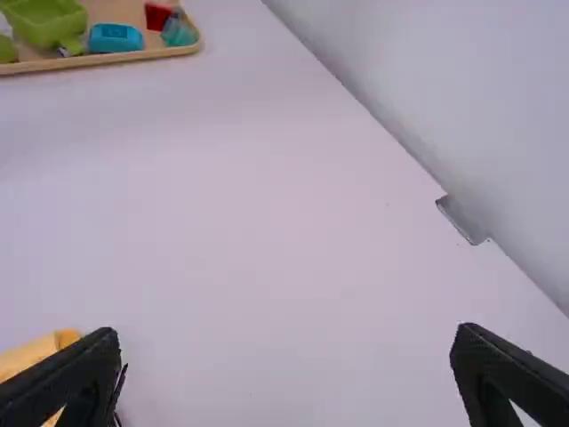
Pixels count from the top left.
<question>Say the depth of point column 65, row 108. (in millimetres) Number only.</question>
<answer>366</answer>
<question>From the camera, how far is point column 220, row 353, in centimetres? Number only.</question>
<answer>26.1</answer>
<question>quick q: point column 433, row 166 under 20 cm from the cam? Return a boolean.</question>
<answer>False</answer>
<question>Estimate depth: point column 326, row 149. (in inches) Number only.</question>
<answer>16.4</answer>
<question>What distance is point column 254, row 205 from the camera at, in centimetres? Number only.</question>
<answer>34.5</answer>
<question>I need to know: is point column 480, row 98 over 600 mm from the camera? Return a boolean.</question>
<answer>False</answer>
